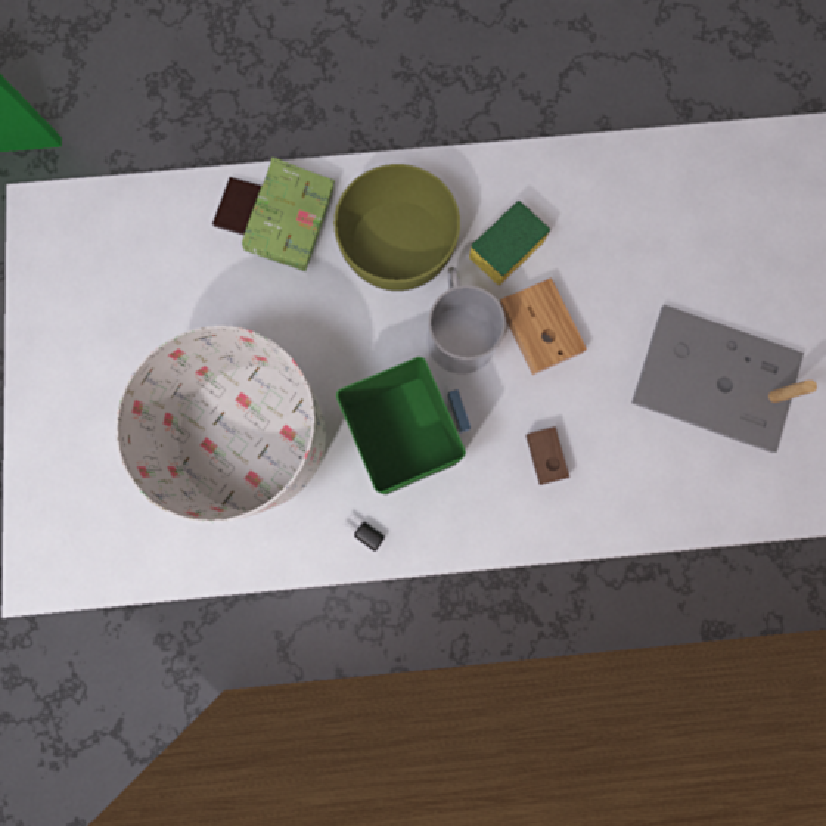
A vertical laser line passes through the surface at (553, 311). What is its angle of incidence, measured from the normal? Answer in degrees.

0

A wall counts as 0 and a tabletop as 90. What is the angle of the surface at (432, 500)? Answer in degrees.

90

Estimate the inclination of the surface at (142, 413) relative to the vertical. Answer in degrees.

3

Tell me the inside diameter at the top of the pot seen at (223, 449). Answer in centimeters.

20.2

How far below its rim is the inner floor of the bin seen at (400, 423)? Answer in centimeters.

11.0

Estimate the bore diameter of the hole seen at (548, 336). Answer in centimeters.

1.9

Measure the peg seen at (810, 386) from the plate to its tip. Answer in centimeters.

6.8

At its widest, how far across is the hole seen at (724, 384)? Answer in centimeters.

2.1

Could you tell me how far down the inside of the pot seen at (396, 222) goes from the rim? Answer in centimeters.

6.3

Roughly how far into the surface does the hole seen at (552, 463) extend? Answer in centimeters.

0.8

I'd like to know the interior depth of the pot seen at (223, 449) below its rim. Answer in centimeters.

14.1

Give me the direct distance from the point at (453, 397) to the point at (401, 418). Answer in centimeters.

7.3

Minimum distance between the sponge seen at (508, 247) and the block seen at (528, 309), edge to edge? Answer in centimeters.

2.3

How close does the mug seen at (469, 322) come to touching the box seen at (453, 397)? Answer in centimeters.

2.6

